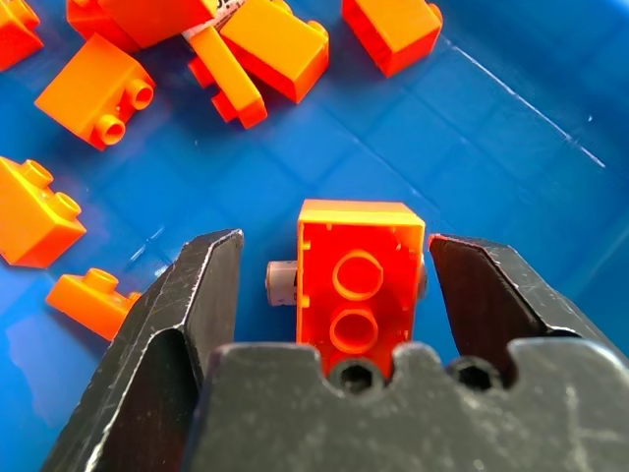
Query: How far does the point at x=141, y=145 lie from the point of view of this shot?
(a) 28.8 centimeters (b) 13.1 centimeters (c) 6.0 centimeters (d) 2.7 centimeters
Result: (b)
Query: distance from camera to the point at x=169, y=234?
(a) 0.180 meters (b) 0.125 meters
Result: (b)
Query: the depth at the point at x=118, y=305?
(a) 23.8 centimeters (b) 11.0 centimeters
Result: (b)
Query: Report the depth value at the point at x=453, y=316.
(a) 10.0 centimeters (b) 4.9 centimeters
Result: (a)
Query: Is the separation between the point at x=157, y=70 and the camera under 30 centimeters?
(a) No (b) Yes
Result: (b)
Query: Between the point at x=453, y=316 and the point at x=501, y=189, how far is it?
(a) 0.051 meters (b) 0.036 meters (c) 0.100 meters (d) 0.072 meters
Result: (a)
